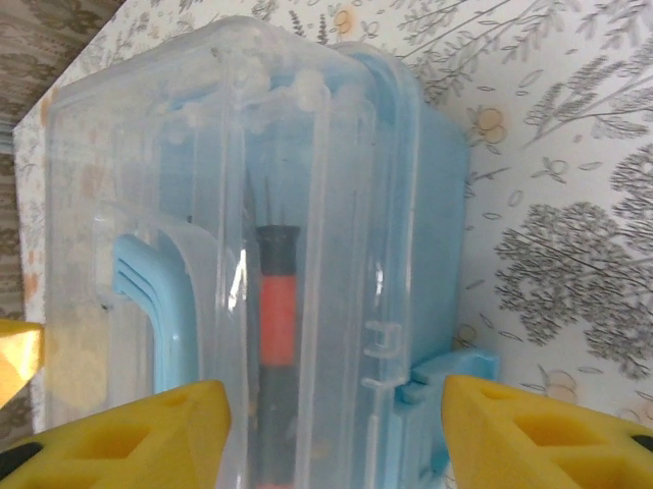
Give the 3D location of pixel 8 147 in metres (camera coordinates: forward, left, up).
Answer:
(0.677, 0.552, 0.167)

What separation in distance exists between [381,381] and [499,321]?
8.0cm

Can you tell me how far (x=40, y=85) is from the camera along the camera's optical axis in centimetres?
56.1

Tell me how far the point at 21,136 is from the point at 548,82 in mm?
713

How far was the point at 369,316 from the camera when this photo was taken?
0.123 meters

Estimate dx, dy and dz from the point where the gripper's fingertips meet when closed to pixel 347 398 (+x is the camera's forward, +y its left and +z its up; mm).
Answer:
(27, -4, -11)

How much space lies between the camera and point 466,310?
0.185 metres

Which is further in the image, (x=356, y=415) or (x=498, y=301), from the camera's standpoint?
(x=498, y=301)

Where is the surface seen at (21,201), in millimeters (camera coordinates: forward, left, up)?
(604, 472, 66)

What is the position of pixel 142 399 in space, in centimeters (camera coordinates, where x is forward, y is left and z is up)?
(7.8, 3.7, -3.1)

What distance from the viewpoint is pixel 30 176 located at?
0.577 metres

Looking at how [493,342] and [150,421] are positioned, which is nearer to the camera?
[150,421]

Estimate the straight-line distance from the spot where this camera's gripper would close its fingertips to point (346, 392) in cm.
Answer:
2.8

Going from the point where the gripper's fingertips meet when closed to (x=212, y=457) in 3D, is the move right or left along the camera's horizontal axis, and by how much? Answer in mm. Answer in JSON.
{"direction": "left", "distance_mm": 26}

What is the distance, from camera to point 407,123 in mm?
124

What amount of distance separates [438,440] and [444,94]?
0.151 metres

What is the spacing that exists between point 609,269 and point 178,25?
351 mm

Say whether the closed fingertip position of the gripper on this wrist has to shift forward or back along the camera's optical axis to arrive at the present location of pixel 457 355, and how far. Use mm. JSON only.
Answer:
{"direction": "forward", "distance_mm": 68}

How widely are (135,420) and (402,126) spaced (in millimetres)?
104

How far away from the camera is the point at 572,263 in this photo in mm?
158

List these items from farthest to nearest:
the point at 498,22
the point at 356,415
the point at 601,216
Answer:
the point at 498,22 > the point at 601,216 > the point at 356,415

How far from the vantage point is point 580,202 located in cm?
15.6

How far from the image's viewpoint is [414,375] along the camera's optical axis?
141mm

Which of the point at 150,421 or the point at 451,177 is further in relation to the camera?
the point at 451,177

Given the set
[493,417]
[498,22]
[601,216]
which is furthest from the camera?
[498,22]

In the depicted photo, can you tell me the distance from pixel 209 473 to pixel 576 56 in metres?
0.188

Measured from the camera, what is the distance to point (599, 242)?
0.153 metres
